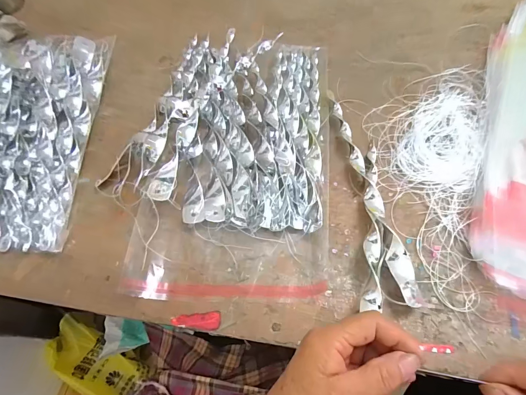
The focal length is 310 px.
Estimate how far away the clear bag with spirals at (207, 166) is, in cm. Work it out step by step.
Edge pixels: (230, 33), (230, 297)
Physical size ≈ 31.5 cm
Size in the image = 297 − 33 = 264 px
Depth = focal length × physical size ÷ size in the image = 310 × 31.5 ÷ 264 = 37.0 cm
